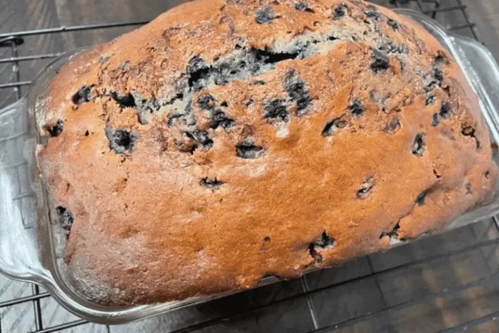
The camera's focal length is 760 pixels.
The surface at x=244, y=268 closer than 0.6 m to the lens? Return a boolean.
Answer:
True
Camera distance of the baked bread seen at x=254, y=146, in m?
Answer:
0.344 m.
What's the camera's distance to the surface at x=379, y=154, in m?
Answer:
0.356 m.
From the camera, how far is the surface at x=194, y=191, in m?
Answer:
0.340 m.
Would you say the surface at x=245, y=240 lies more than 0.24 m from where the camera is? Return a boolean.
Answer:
True
